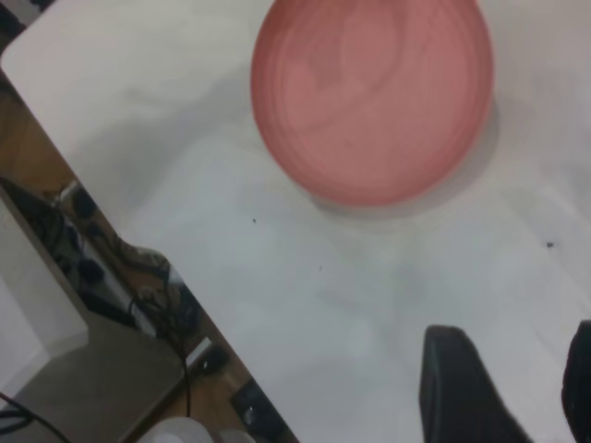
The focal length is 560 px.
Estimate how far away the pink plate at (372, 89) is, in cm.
48.9
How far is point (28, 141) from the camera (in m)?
2.20
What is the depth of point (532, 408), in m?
0.39
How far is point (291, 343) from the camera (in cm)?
47.2
